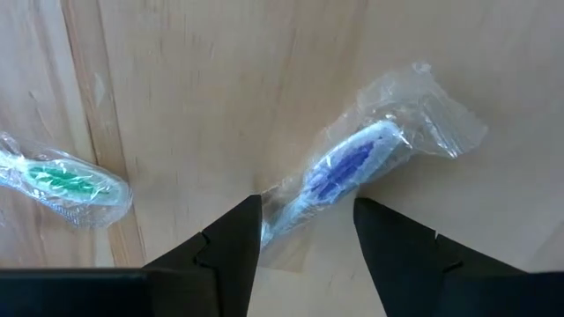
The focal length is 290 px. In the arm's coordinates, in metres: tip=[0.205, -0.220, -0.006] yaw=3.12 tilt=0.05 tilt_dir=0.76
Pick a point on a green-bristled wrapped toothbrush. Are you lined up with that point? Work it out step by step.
Green-bristled wrapped toothbrush: at (62, 180)
Where the gripper would land: (310, 210)
Error right in the image ≈ -0.092 m
Error up in the image ≈ 0.013 m
Image right, in the arm's axes = (cos(yaw), sin(yaw)) = (cos(3.12), sin(3.12)) = (-1.000, 0.022)
Image up, in the arm's axes = (-sin(yaw), cos(yaw)) = (-0.022, -1.000)
Move = error right · image right + error up · image up = -0.092 · (-1.000, 0.022) + 0.013 · (-0.022, -1.000) = (0.092, -0.015) m
Target = tip + move = (0.205, -0.220) + (0.092, -0.015) = (0.297, -0.235) m
Length of the move = √(0.092² + (-0.015)²) = 0.093 m
Lined up (within 0.02 m)? 0.093 ≥ 0.02, so no
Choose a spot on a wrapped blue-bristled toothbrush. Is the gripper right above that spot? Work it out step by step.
Wrapped blue-bristled toothbrush: at (344, 167)
Where the gripper would land: (310, 210)
Error right in the image ≈ 0.011 m
Error up in the image ≈ 0.022 m
Image right, in the arm's axes = (cos(yaw), sin(yaw)) = (cos(3.12), sin(3.12)) = (-1.000, 0.022)
Image up, in the arm's axes = (-sin(yaw), cos(yaw)) = (-0.022, -1.000)
Move = error right · image right + error up · image up = 0.011 · (-1.000, 0.022) + 0.022 · (-0.022, -1.000) = (-0.011, -0.022) m
Target = tip + move = (0.205, -0.220) + (-0.011, -0.022) = (0.194, -0.242) m
Length of the move = √((-0.011)² + (-0.022)²) = 0.025 m
Lined up (within 0.02 m)? 0.025 ≥ 0.02, so no
